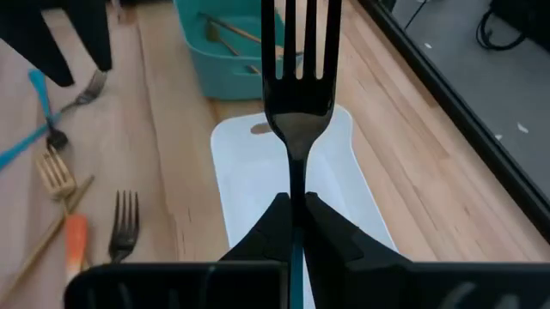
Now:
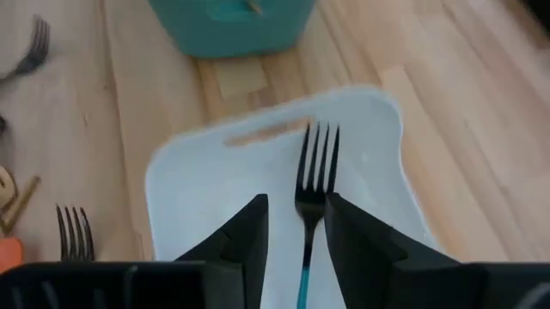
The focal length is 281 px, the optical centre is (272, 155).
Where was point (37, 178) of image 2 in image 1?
[92, 177]
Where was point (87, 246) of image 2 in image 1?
[134, 223]
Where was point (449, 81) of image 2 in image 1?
[380, 123]
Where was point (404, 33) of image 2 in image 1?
[351, 93]
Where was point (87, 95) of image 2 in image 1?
[131, 121]
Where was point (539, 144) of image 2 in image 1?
[434, 161]
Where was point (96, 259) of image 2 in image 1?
[139, 233]
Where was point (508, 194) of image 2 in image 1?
[418, 190]
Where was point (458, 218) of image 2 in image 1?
[389, 205]
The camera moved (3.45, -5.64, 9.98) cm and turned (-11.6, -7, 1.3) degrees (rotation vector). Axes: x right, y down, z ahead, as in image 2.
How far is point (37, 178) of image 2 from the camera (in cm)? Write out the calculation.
In image 1: (92, 177)
Lens distortion: small
With the camera's turn undone = (92, 177) rotated by (11.6, 7, -1.3) degrees = (137, 124)
Shift in x = 137 - 37 = 100 px
Pixels from centre = 137 - 272 = -135 px
Depth = (focal length · move right - pixels from centre · move ahead) / shift = (281 · 3.45 - (-135) · 9.98) / 100 = (969.45 - (-1347.3)) / 100 = 2316.75 / 100 = 23.2 cm
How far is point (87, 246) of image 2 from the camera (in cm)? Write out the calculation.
In image 1: (134, 223)
Lens distortion: small
With the camera's turn undone = (134, 223) rotated by (11.6, 7, -1.3) degrees = (178, 165)
Shift in x = 178 - 87 = 91 px
Pixels from centre = 178 - 272 = -94 px
Depth = (focal length · move right - pixels from centre · move ahead) / shift = (281 · 3.45 - (-94) · 9.98) / 91 = (969.45 - (-938.12)) / 91 = 1907.57 / 91 = 21.0 cm
